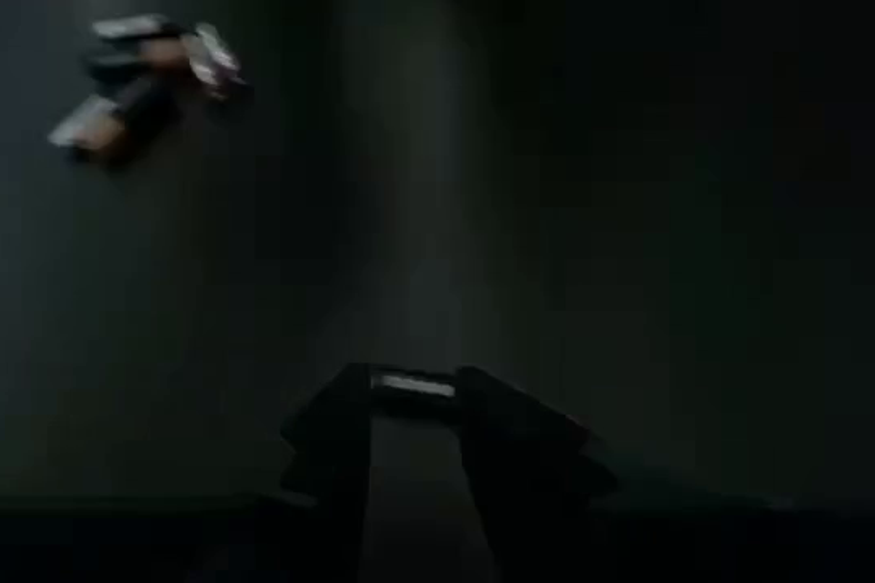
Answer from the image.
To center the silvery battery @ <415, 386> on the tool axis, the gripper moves 0.8 centimeters right and 3.6 centimeters down.
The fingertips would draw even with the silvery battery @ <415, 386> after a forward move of 6.4 centimeters.
